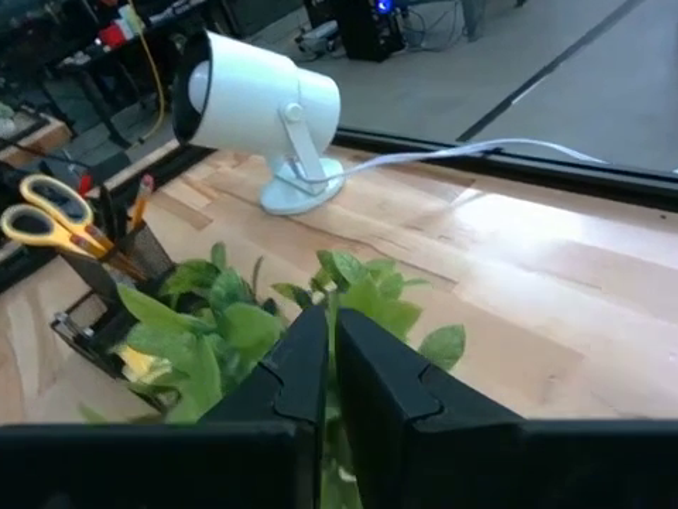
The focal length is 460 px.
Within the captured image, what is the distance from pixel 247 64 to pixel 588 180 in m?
0.30

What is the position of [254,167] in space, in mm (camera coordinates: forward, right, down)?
(636, -119, -122)

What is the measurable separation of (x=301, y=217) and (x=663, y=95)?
2.07m

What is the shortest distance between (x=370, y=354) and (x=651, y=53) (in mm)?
2779

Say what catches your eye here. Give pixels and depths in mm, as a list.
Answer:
- small green potted plant (226, 325): 151 mm

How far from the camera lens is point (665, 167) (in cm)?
164.4

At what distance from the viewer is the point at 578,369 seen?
10.92 inches

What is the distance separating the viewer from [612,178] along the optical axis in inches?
14.57

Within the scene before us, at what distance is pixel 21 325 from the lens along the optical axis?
51.3 cm

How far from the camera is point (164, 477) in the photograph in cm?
3.3

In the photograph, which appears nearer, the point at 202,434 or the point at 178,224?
the point at 202,434

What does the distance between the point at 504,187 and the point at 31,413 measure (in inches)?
18.58

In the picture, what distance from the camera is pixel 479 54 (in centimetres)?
288.7

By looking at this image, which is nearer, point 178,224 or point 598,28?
point 178,224

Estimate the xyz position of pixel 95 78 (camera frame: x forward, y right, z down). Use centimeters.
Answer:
(346.8, -194.4, -140.4)

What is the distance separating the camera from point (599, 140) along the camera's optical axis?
187.0cm

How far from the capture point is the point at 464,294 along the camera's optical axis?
34.5 cm

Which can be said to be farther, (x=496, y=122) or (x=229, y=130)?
(x=496, y=122)
